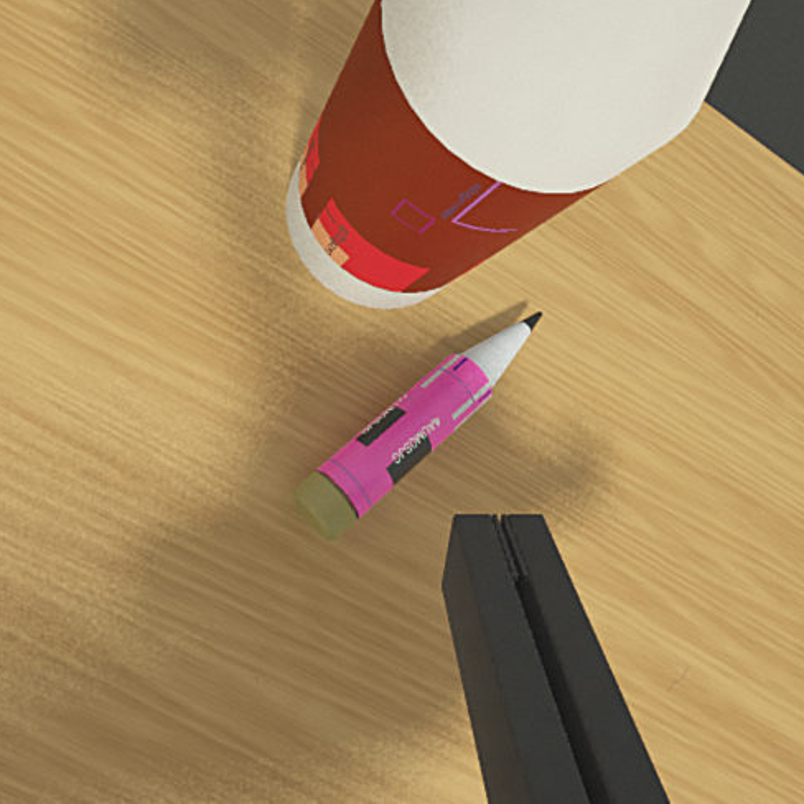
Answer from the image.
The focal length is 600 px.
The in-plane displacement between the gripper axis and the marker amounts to 14 millimeters to the left and 6 millimeters up.
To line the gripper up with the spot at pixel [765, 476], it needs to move 108 millimeters to the right.
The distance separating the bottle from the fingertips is 87 millimeters.
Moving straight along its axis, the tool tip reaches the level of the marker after 30 millimeters.
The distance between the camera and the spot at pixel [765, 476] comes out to 190 millimeters.
